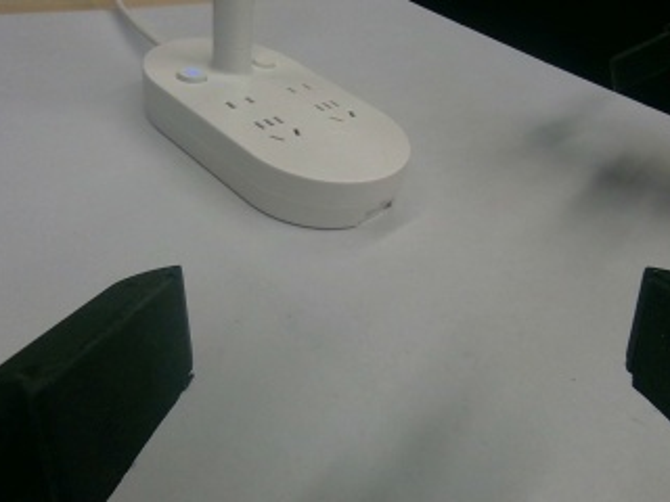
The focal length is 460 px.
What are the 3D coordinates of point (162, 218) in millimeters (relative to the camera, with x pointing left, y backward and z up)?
(81, -219, 15)

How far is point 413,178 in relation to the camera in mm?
284

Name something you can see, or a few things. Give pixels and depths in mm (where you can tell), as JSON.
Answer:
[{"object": "small blue-lit button", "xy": [189, 74], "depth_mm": 261}, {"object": "white cord", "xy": [137, 24]}]

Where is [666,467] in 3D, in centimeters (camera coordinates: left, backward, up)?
(-12.8, -16.6, -8.4)

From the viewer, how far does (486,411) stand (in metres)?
0.172

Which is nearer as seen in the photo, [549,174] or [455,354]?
[455,354]

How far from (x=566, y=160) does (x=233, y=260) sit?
274 mm

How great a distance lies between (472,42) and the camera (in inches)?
20.19

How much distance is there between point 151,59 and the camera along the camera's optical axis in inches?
10.77

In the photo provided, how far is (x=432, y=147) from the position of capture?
12.57 inches

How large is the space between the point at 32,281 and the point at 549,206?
11.12 inches

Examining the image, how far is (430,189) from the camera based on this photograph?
0.279 meters

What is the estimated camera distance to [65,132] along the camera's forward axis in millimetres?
255

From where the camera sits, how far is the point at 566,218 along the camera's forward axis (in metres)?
0.282

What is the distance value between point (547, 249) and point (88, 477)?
0.247 meters

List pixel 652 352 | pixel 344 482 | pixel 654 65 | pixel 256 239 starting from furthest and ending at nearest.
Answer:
pixel 654 65
pixel 256 239
pixel 344 482
pixel 652 352

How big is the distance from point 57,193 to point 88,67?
13.8 centimetres

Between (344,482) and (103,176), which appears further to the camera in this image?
(103,176)
